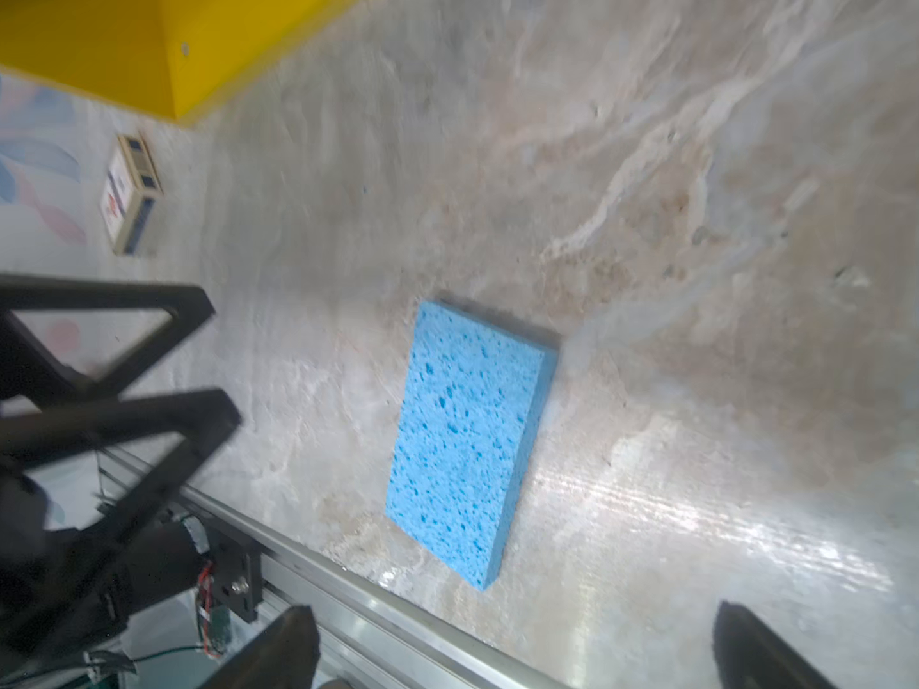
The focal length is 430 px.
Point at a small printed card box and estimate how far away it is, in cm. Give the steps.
Location: (132, 192)
Endpoints: (118, 255), (144, 141)
Apparent size = √((144 - 118)² + (255 - 141)²) = 117 px
Real size ≈ 10.3 cm
Depth = focal length · real size / apparent size = 430 · 10.3 / 117 = 37.9 cm
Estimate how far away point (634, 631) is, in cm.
18.9
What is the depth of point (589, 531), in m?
0.196
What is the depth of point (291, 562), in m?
0.339
